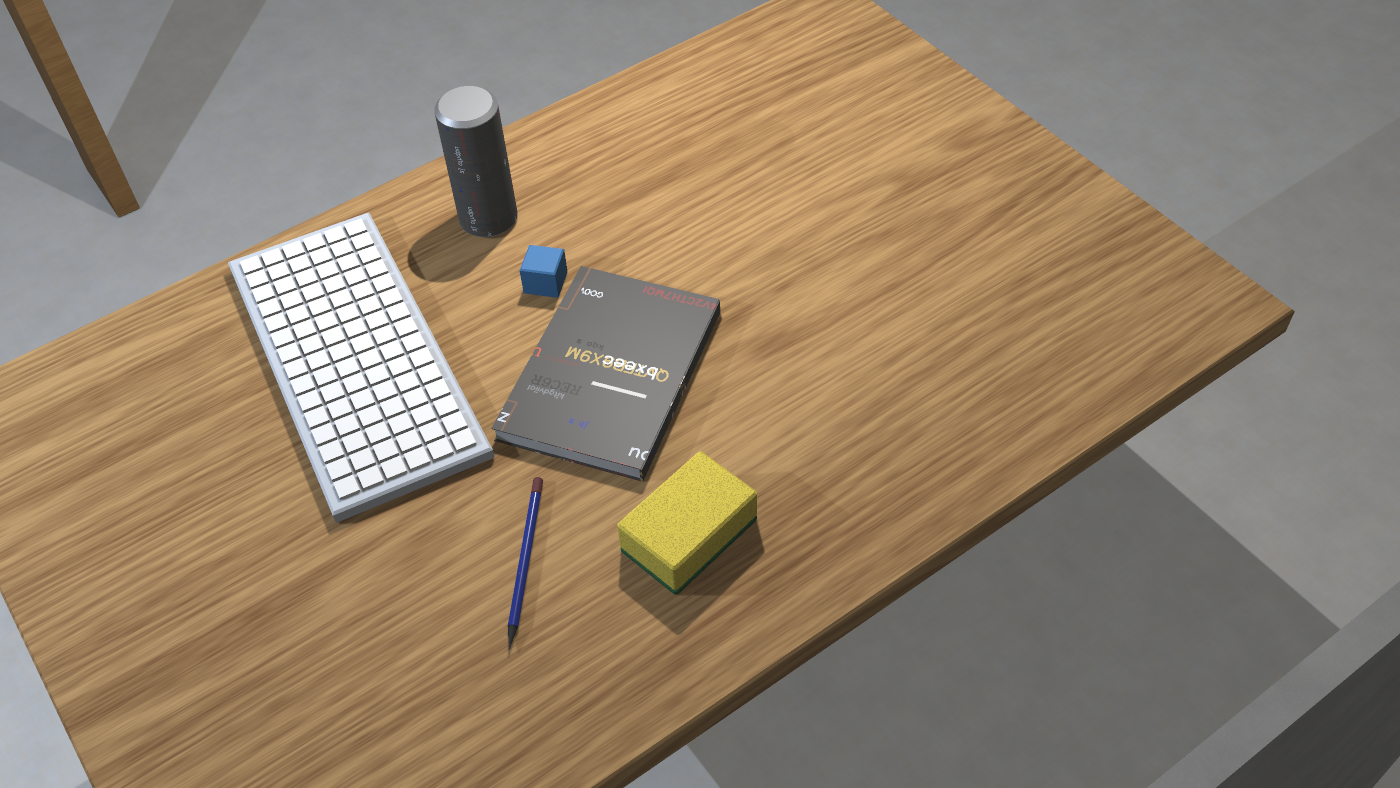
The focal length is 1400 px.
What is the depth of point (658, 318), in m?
1.166
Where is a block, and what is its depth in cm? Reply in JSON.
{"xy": [543, 271], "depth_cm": 118.3}
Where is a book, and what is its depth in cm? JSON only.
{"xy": [608, 373], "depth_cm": 113.0}
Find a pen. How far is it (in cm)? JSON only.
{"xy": [524, 559], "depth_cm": 103.3}
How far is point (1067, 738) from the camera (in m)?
1.683
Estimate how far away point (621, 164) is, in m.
1.309
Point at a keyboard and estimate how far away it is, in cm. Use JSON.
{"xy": [358, 366], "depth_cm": 114.6}
